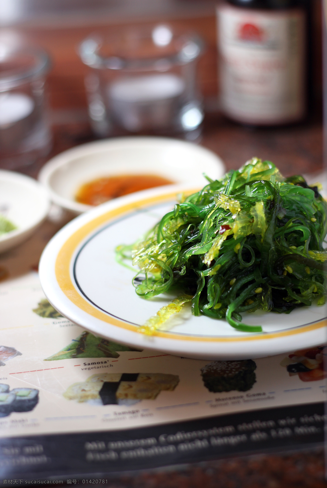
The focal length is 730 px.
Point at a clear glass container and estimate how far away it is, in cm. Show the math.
Pixel: (143, 82)
Endpoints: (82, 60), (201, 97)
Apparent size = sqrt((201 - 82)**2 + (97 - 60)**2) = 125 px
True size ~ 7.7 cm
Depth = focal length * true size / apparent size = 730 * 7.7 / 125 = 45.0 cm
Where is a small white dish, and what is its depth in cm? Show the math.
Pixel: (126, 163)
Endpoints: (38, 176), (217, 155)
Apparent size = sqrt((217 - 38)**2 + (176 - 155)**2) = 180 px
True size ~ 9.9 cm
Depth = focal length * true size / apparent size = 730 * 9.9 / 180 = 40.1 cm
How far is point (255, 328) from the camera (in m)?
0.26
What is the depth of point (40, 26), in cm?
47.6
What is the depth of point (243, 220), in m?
0.27
